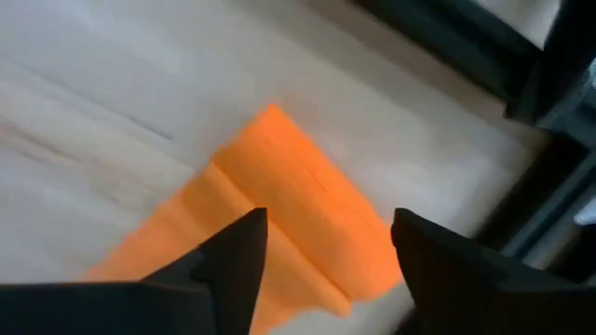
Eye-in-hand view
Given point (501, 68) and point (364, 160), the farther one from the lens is point (364, 160).
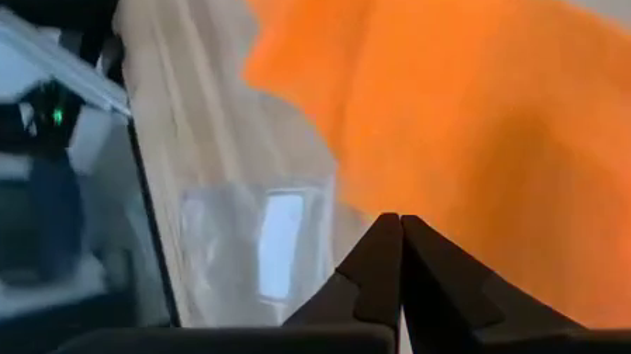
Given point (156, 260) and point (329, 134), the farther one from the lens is point (156, 260).
